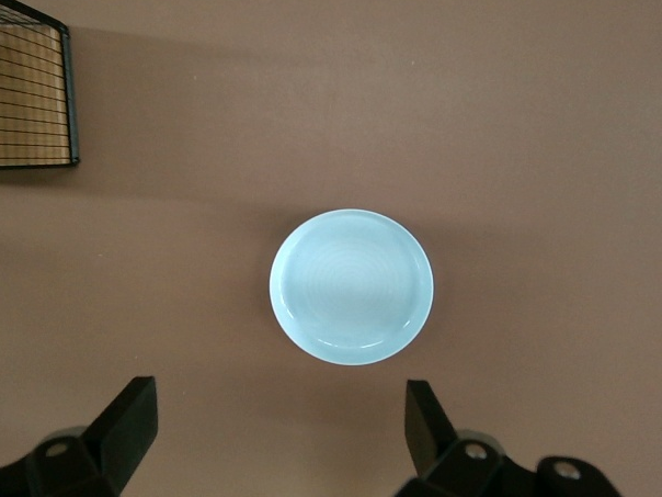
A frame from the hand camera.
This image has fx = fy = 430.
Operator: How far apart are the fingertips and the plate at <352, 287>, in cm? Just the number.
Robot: 33.7
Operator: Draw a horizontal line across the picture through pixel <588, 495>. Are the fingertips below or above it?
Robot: above
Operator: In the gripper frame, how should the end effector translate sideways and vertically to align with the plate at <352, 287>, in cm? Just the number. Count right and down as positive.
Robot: 5.9, 4.0
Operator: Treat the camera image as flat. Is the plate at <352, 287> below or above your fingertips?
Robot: above
